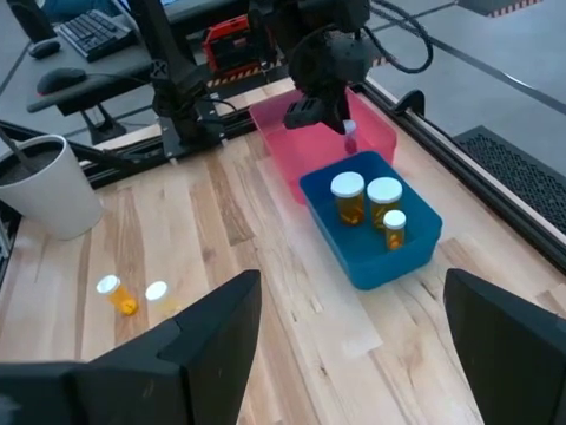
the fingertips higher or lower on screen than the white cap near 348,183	lower
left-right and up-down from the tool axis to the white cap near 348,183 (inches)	1.6 right, 3.6 down
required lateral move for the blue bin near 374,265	right
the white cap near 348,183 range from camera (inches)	21.1
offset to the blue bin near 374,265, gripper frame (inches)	2.5 right, 6.3 down, 12.0 forward
